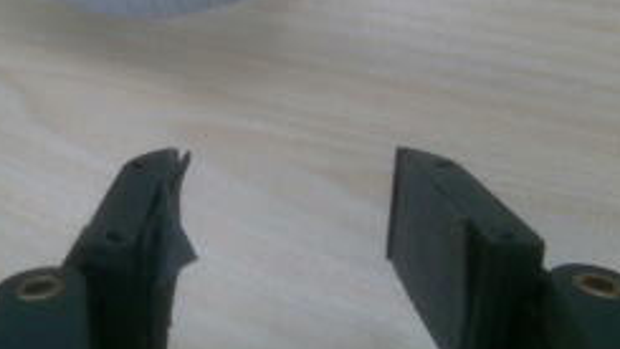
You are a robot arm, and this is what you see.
Relative to the camera, the surface at <461, 236> sits at a depth of 8.1 cm.
Relative to the camera, the surface at <461, 287> sits at a depth of 8.1 cm.
Relative to the camera, the surface at <112, 307> sits at a depth of 7.1 cm.
